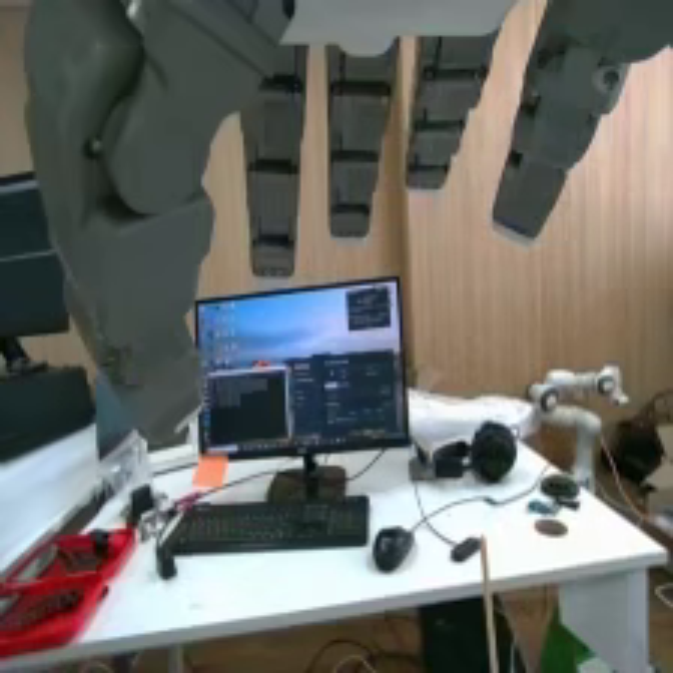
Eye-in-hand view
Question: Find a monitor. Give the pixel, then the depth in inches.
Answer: column 301, row 368, 41.6 inches

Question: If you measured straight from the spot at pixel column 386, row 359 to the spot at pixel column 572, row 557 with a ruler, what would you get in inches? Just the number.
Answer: 19.6

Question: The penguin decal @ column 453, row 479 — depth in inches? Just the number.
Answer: penguin decal not visible

